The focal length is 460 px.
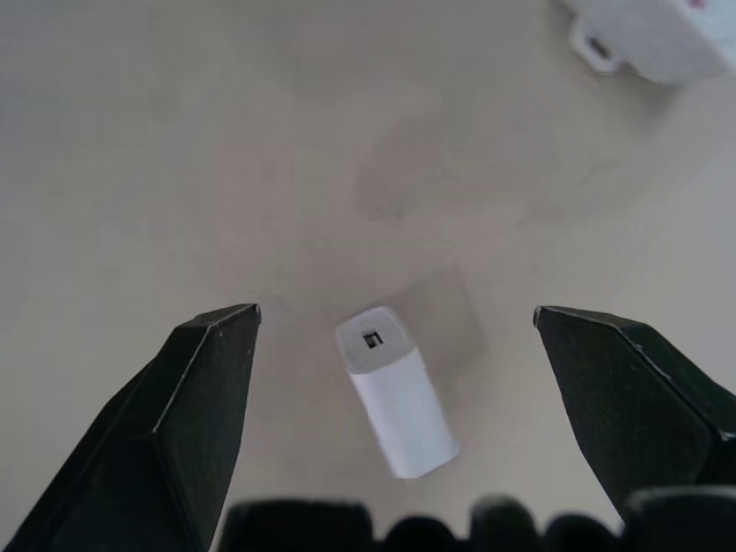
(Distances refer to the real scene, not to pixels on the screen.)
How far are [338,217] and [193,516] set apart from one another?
0.104m

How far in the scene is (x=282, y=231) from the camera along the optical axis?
0.148 metres

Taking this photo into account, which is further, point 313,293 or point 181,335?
point 313,293

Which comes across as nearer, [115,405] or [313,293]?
[115,405]

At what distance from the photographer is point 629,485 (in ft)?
0.235

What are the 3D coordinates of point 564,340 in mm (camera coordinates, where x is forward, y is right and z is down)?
(92, 41, 13)

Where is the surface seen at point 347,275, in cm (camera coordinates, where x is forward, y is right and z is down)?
(15.7, -0.5, 0.0)

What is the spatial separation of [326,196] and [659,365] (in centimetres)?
10.7

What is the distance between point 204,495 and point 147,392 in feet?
0.063

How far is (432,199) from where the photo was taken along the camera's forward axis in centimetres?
15.7

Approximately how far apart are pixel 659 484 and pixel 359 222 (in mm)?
110

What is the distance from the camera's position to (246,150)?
0.138 metres

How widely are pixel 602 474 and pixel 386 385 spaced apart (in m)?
0.071

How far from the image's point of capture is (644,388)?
6.7 cm

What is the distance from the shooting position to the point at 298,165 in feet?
0.472

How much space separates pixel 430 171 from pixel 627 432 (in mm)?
105

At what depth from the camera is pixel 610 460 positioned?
7.6cm

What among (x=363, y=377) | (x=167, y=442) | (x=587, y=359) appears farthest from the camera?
(x=363, y=377)

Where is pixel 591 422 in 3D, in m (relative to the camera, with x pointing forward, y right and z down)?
(0.082, 0.042, 0.027)

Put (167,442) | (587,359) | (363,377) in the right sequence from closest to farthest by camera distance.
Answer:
(167,442) → (587,359) → (363,377)

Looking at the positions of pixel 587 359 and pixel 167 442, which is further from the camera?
pixel 587 359

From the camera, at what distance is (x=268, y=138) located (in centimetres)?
13.9

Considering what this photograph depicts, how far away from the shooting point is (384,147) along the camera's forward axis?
14.9 cm
